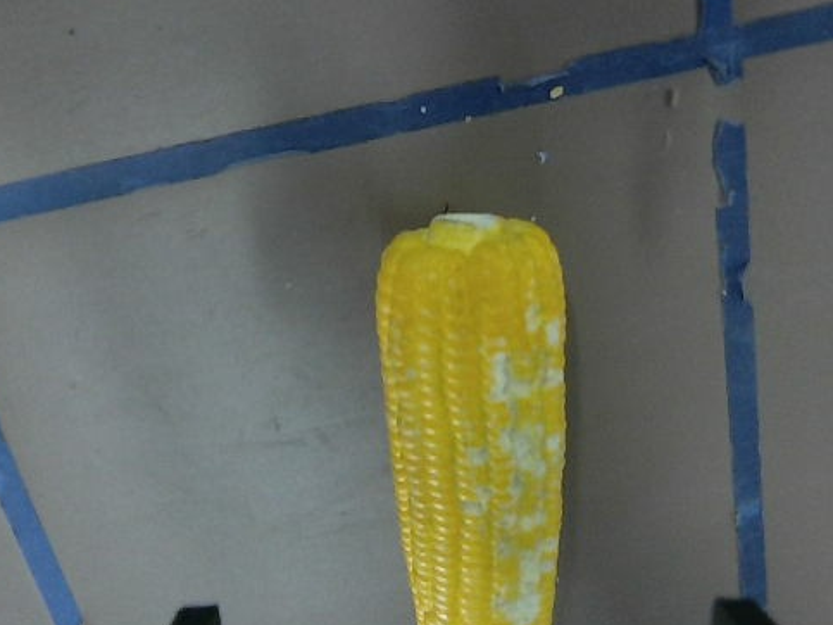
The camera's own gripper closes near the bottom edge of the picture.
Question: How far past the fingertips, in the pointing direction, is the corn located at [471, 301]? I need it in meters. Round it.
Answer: 0.04

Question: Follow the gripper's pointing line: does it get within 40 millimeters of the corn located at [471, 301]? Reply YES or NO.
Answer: NO

